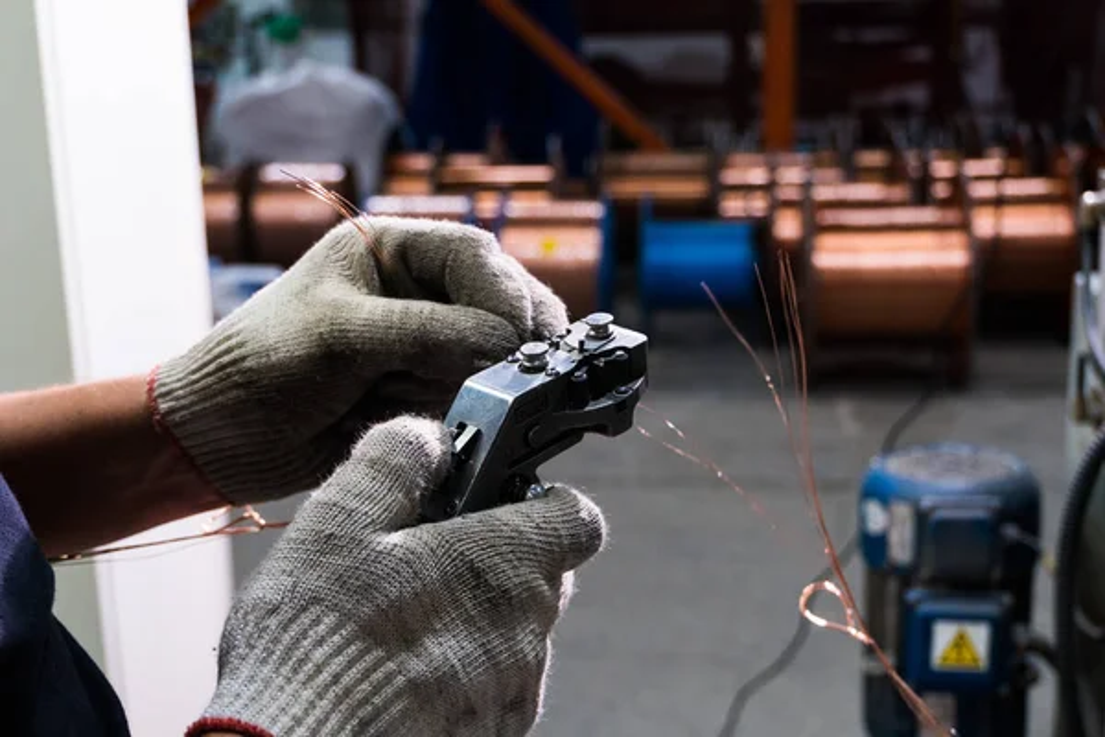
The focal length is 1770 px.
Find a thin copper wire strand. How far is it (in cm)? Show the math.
Location: (824, 529)
Endpoints: (787, 260), (927, 725)
Apparent size = √((927 − 787)² + (725 − 260)²) = 486 px
Actual size ≈ 22.0 cm
Depth = focal length × actual size / apparent size = 1770 × 22.0 / 486 = 80.1 cm
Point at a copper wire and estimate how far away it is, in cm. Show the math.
Location: (209, 533)
Endpoints: (50, 561), (290, 522)
Apparent size = √((290 − 50)² + (561 − 522)²) = 243 px
Actual size ≈ 12.9 cm
Depth = focal length × actual size / apparent size = 1770 × 12.9 / 243 = 94.0 cm
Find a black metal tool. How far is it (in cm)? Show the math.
Location: (538, 413)
Endpoints: (424, 507), (636, 332)
Apparent size = √((636 − 424)² + (507 − 332)²) = 275 px
Actual size ≈ 11.3 cm
Depth = focal length × actual size / apparent size = 1770 × 11.3 / 275 = 72.7 cm
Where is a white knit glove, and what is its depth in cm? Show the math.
Location: (345, 350)
Endpoints: (175, 439), (518, 266)
Apparent size = √((518 − 175)² + (439 − 266)²) = 384 px
Actual size ≈ 17.4 cm
Depth = focal length × actual size / apparent size = 1770 × 17.4 / 384 = 80.2 cm
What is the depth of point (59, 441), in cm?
82.8
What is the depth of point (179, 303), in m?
1.01
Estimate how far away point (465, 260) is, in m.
0.78
